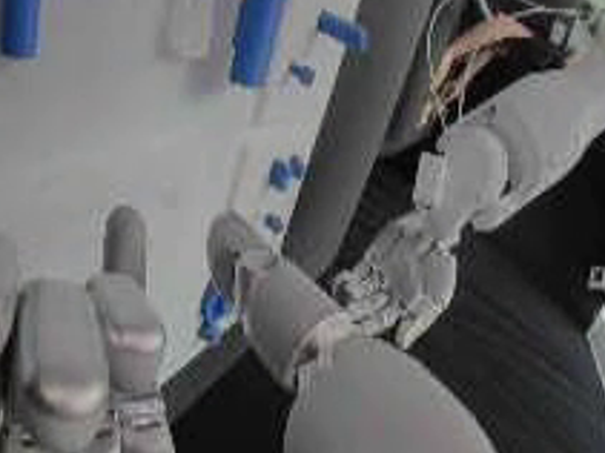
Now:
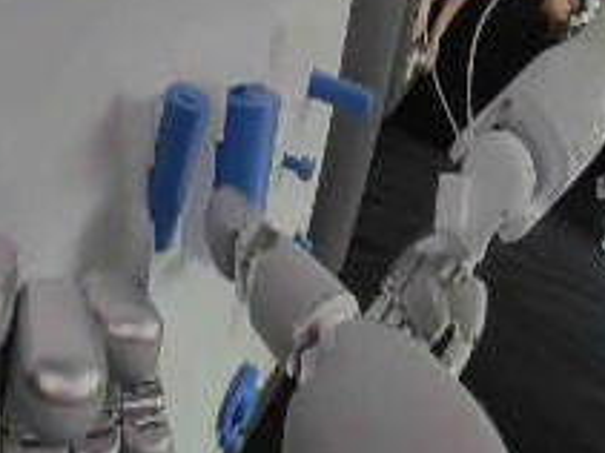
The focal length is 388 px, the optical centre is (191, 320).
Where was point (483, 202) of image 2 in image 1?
[459, 185]
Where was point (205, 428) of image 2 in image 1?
[188, 298]
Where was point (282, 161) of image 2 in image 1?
[288, 67]
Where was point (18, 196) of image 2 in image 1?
out of view
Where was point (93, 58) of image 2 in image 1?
out of view
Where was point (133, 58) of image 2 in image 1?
out of view
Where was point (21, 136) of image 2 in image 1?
out of view
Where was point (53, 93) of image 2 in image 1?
out of view
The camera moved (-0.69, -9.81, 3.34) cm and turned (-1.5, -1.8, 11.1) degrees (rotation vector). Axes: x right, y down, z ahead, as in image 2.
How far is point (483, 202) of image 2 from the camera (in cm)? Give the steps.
Same point in image 1: (459, 185)
Lens distortion: too large to triangulate
Depth ~ 33.3 cm
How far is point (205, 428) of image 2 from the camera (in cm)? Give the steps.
Same point in image 1: (188, 298)
Lens distortion: too large to triangulate
Depth ~ 31.9 cm
